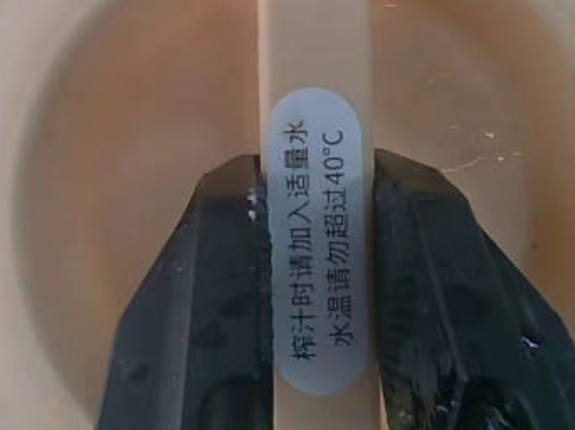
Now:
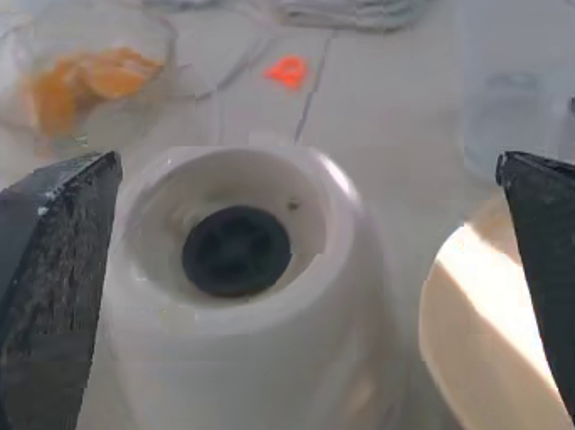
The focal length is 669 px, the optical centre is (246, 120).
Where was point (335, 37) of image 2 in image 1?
out of view
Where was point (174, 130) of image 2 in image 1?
hidden
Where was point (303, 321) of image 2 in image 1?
hidden
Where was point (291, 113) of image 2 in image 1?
hidden
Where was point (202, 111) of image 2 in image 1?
hidden
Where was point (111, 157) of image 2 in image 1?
on the gripper
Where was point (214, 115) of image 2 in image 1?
hidden
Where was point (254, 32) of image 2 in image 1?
hidden
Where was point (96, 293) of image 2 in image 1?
on the gripper
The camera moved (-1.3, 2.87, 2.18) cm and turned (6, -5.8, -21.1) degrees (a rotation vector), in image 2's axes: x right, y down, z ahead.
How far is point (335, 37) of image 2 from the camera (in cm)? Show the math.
In image 1: out of view, so can't triangulate
Depth by eye ≈ 59.2 cm
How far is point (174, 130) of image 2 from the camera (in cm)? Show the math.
In image 1: hidden, so can't triangulate
Depth by eye ≈ 52.7 cm
